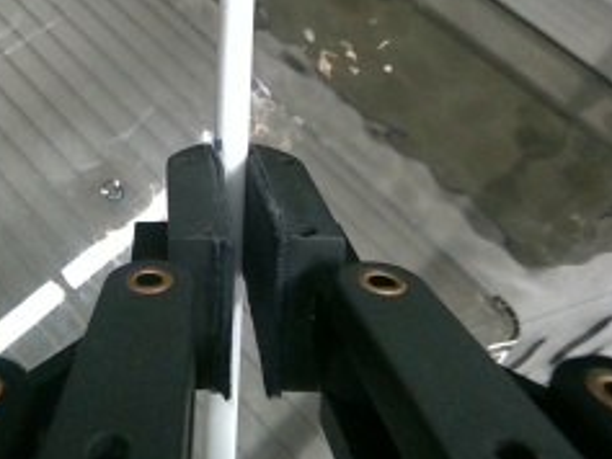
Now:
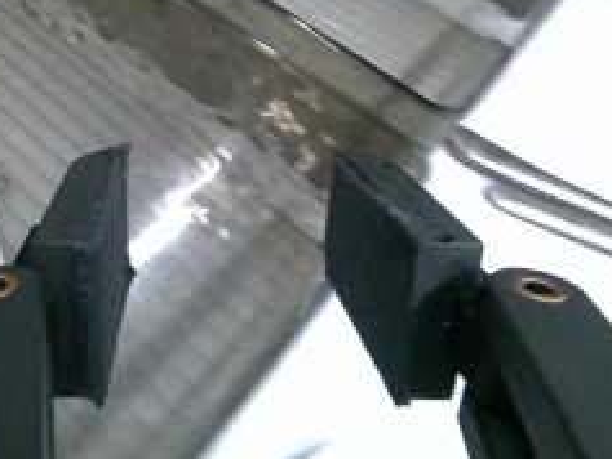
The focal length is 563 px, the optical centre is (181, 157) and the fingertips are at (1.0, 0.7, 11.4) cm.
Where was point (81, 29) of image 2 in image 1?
[203, 2]
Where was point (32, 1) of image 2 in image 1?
out of view
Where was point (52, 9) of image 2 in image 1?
out of view
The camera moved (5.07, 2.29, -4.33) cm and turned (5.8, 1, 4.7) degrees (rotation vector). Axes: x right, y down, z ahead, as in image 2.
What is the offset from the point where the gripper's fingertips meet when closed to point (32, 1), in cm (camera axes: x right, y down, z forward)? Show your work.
Match in image 1: out of view, so can't triangulate
Depth ≈ 28.6 cm
Right of the camera = (x - centre x) × depth / focal length = (32 - 181) × 28.6 / 563 = -7.6 cm
Down from the camera = (y - centre y) × depth / focal length = (1 - 157) × 28.6 / 563 = -7.9 cm
From the fingertips = (right, down, depth) - fingertips = (-7.6, -7.9, 28.6) - (1.0, 0.7, 11.4) = (-8.6, -8.6, 17.2) cm
Would the fingertips close on that exact spot? no
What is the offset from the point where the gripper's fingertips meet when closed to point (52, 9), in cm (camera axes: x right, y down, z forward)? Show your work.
Match in image 1: out of view, so can't triangulate
Depth ≈ 27.7 cm
Right of the camera = (x - centre x) × depth / focal length = (52 - 181) × 27.7 / 563 = -6.3 cm
Down from the camera = (y - centre y) × depth / focal length = (9 - 157) × 27.7 / 563 = -7.3 cm
From the fingertips = (right, down, depth) - fingertips = (-6.3, -7.3, 27.7) - (1.0, 0.7, 11.4) = (-7.3, -8.0, 16.3) cm
Would the fingertips close on that exact spot? no
